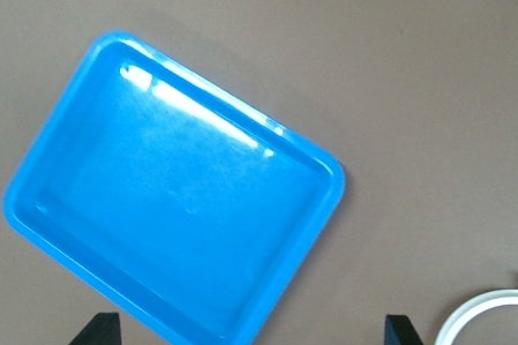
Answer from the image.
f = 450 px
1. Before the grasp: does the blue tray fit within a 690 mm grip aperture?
yep
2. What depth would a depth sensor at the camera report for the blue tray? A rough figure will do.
516 mm
